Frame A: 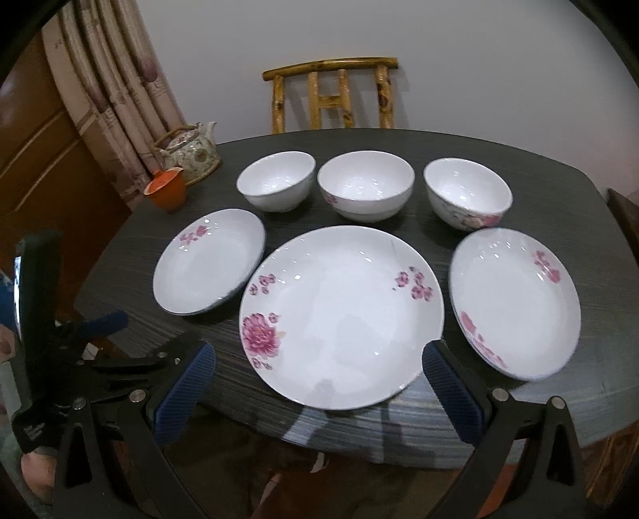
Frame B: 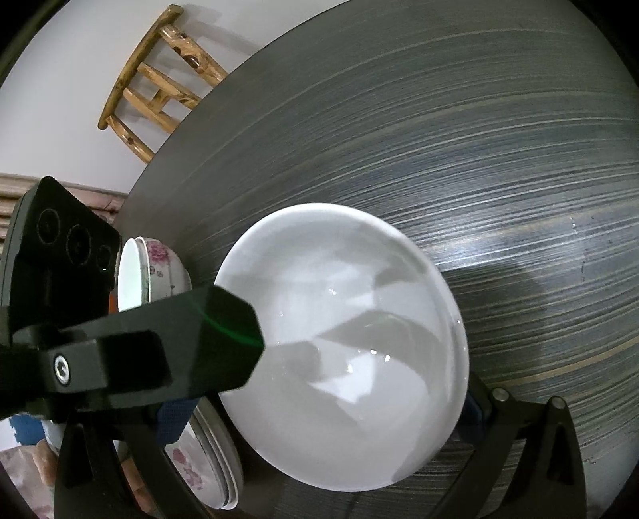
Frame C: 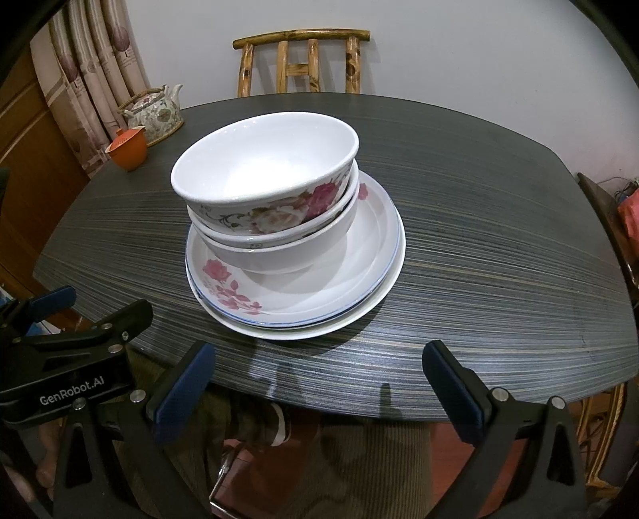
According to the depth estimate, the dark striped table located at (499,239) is twenty-two centimetres from the camera.
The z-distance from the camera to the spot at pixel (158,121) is thirty-eight centimetres.
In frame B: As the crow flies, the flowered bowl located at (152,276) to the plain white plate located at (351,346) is seventeen centimetres.
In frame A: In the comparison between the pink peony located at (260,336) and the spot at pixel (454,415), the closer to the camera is the spot at pixel (454,415).
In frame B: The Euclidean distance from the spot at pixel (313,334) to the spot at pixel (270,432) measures six centimetres.
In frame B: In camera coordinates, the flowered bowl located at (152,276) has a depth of eighteen centimetres.
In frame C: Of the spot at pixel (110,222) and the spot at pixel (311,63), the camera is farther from the spot at pixel (311,63).
